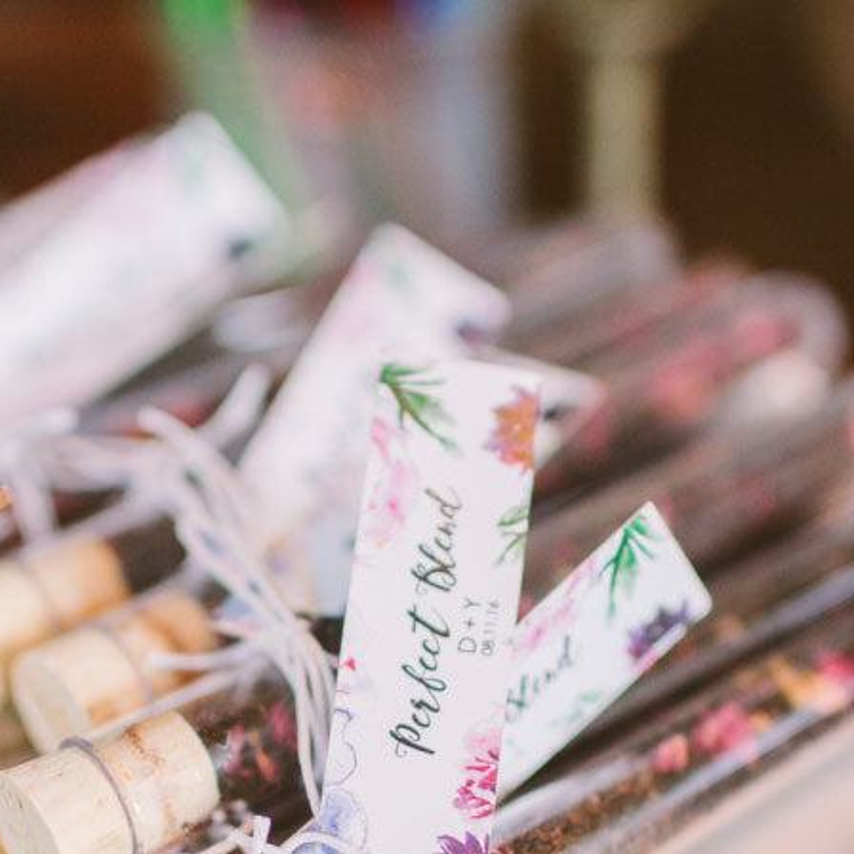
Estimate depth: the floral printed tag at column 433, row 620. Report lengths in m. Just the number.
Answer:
0.225
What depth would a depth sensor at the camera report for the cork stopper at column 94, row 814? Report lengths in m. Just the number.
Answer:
0.222
